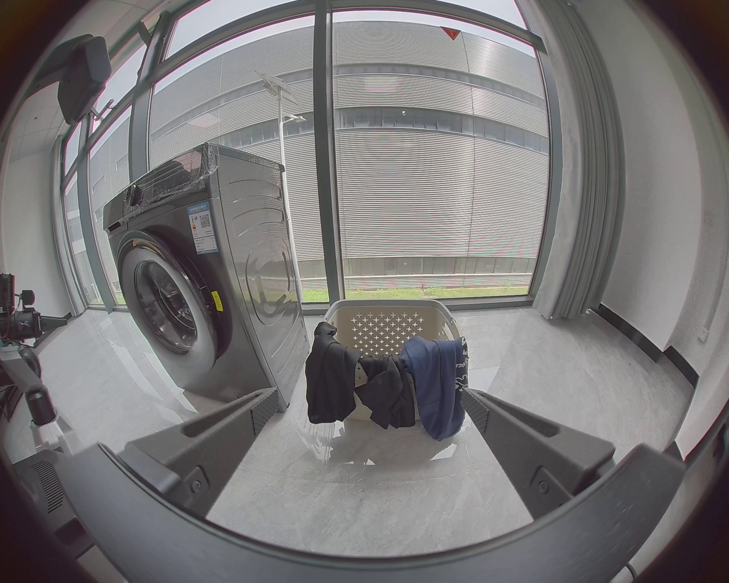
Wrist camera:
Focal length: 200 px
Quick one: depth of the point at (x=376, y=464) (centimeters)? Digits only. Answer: 47.1
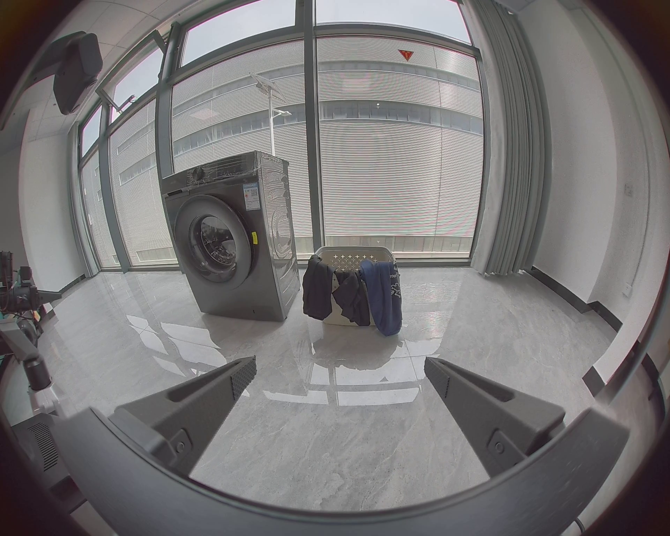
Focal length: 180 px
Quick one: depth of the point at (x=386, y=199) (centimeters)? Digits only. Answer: 140.3
